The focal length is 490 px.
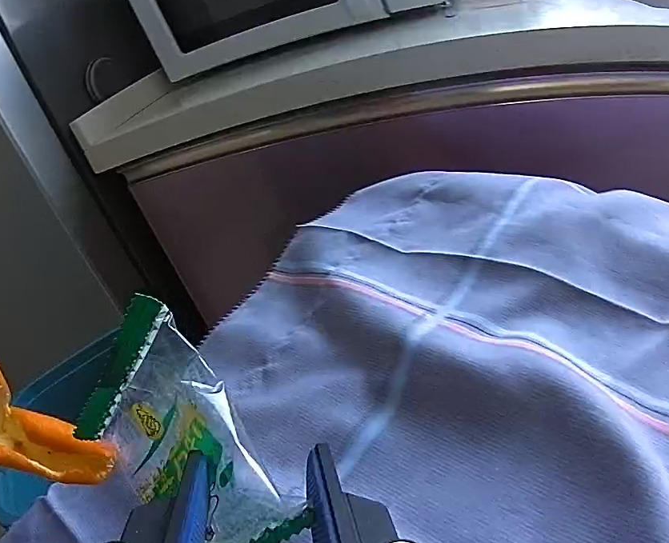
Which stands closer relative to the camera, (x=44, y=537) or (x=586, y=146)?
(x=44, y=537)

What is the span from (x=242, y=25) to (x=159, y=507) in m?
0.737

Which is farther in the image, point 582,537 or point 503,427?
point 503,427

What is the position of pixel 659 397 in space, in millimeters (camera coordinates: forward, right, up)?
(177, 146, -47)

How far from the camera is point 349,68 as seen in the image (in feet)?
1.620

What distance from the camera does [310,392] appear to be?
0.768 ft

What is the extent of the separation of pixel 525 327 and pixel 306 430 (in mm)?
116

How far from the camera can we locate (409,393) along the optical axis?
0.707 feet

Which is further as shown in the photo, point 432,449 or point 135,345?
point 432,449

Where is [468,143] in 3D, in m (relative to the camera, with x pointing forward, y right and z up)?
(0.515, 0.149, 0.142)

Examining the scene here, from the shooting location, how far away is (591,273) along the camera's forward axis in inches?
9.32

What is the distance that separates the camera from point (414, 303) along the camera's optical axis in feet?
0.837

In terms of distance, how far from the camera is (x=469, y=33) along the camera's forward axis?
46.0 cm

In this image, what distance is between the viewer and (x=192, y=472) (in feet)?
0.319

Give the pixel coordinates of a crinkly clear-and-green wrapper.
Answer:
(172, 423)

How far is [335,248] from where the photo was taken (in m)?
0.314

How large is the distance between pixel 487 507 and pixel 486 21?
1.752ft

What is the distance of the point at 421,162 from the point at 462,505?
43.1 cm
